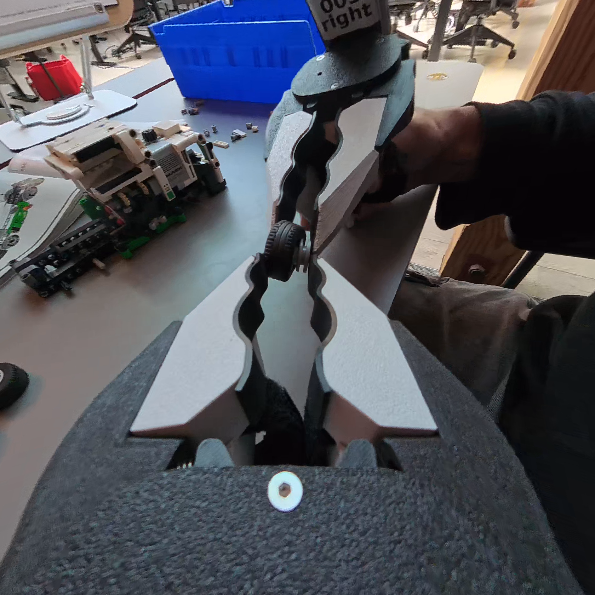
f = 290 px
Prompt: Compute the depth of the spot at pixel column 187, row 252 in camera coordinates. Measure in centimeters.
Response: The depth is 26.6 centimeters.

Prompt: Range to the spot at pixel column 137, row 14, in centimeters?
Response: 363.0 centimeters, roughly.

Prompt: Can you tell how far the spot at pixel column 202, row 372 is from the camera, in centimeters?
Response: I'd say 7.6 centimeters.

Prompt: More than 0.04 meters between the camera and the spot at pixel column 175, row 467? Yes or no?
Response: yes

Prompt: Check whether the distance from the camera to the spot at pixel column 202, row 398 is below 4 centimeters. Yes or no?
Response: no

